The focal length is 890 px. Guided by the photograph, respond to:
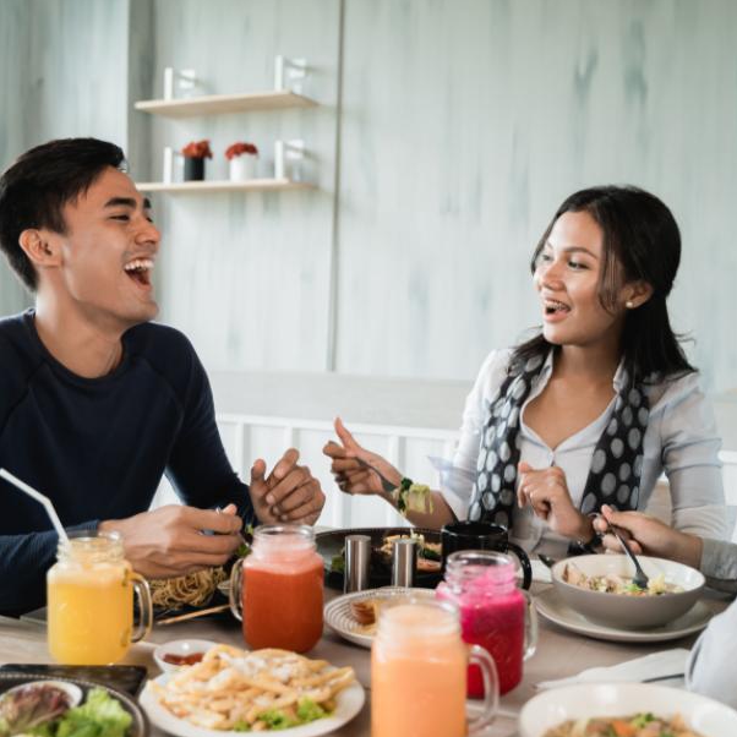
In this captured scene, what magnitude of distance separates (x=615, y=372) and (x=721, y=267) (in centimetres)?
227

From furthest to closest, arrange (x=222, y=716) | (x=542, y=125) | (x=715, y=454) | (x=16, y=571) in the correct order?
(x=542, y=125)
(x=715, y=454)
(x=16, y=571)
(x=222, y=716)

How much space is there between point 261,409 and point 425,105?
2.15 m

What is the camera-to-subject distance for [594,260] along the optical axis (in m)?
2.01

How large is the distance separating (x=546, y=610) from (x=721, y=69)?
350cm

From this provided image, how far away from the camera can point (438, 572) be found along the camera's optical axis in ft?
4.73

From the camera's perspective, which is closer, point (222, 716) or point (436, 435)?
point (222, 716)

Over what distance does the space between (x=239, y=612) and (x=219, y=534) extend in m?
0.18

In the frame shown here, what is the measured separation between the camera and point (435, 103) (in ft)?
14.9

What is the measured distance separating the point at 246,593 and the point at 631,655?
52 centimetres

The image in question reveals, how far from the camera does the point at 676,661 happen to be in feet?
3.63

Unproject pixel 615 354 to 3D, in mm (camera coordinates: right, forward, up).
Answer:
(600, 2149, 34)

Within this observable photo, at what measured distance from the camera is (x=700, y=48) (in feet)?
13.3

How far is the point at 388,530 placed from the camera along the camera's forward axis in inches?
66.1

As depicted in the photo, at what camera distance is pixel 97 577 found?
3.63ft

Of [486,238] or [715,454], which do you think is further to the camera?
[486,238]

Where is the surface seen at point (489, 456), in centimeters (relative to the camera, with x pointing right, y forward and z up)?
(28, 207, -20)

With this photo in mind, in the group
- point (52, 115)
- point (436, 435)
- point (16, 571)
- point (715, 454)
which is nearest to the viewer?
point (16, 571)

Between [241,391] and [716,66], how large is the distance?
266 cm

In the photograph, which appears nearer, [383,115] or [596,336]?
[596,336]

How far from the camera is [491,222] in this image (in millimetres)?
4466

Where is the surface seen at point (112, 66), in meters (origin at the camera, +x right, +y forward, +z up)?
(-1.43, 4.97, 1.68)

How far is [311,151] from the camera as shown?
4747 mm
